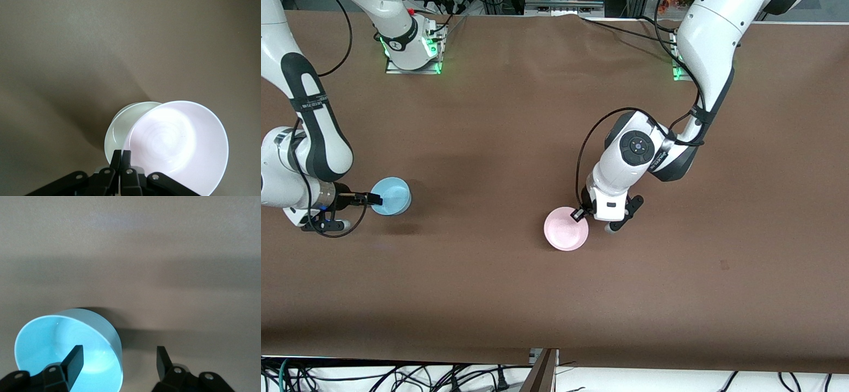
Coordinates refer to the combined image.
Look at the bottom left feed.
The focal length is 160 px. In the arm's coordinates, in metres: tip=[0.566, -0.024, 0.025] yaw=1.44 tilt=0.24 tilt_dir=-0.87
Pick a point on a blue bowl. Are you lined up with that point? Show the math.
Blue bowl: at (61, 355)
Going straight down, the gripper lands at: (121, 352)
Error right in the picture: about -0.086 m
Error up in the picture: about -0.030 m
Picture right, in the arm's axes = (cos(yaw), sin(yaw)) = (cos(1.44), sin(1.44)) = (0.130, 0.991)
Picture up, in the arm's axes = (-sin(yaw), cos(yaw)) = (-0.991, 0.130)
Move = error right * picture right + error up * picture up = -0.086 * (0.130, 0.991) + (-0.030) * (-0.991, 0.130) = (0.019, -0.089) m
Goal = tip + move = (0.566, -0.024) + (0.019, -0.089) = (0.585, -0.113) m
Length of the move = sqrt(0.019^2 + (-0.089)^2) = 0.091 m
Lined up (within 0.02 m)? 0.091 >= 0.02, so no
